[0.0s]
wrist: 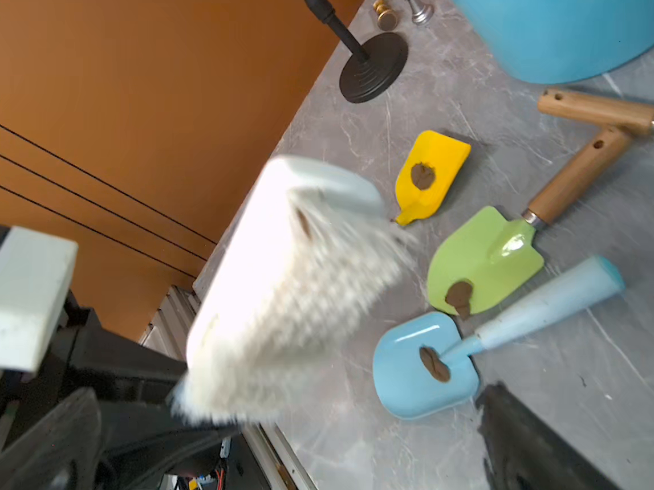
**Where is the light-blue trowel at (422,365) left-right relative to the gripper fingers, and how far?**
right 113 mm

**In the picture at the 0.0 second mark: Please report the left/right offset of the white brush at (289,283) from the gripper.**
left 1 mm

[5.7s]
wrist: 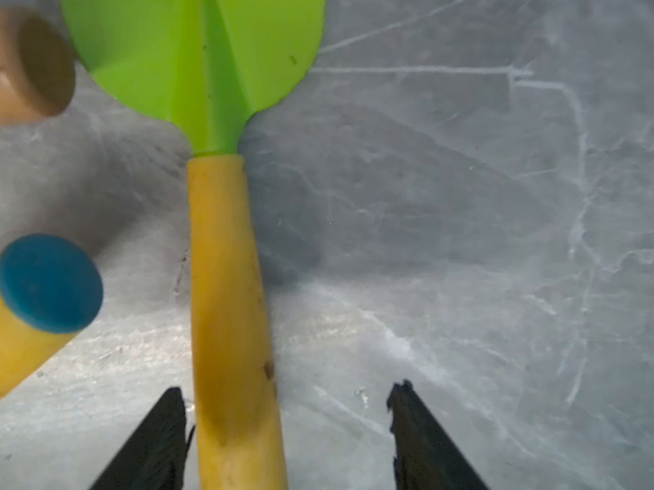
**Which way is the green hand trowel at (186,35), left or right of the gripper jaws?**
left

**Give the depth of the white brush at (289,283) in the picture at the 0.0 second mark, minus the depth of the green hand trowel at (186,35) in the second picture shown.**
-20 mm

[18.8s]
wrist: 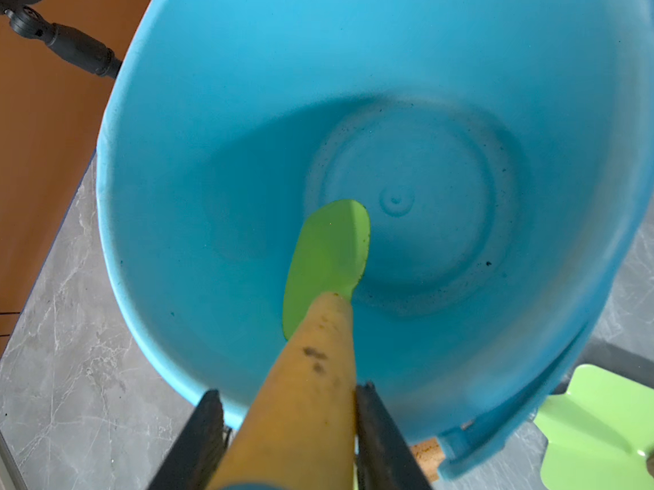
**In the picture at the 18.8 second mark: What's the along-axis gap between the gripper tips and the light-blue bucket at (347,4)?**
roughly 156 mm

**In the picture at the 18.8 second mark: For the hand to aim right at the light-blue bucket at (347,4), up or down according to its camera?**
up

